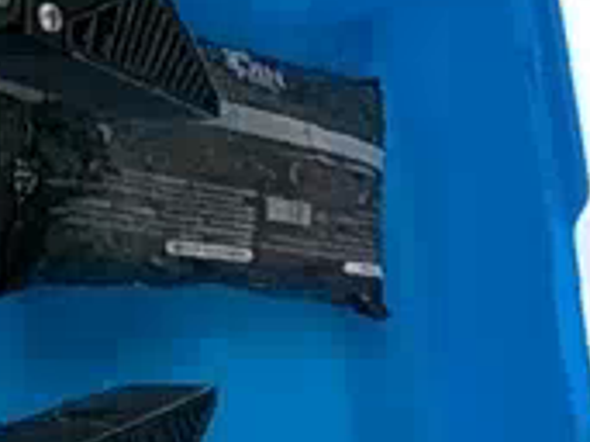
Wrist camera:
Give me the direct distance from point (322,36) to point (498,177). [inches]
Approximately 3.8 in.

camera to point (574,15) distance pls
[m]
I'd estimate 0.385 m.

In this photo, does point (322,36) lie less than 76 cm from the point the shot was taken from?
Yes

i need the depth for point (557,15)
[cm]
I'd estimate 25.6 cm.

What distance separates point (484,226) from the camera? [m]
Maybe 0.262 m.

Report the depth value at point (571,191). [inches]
9.8 in.

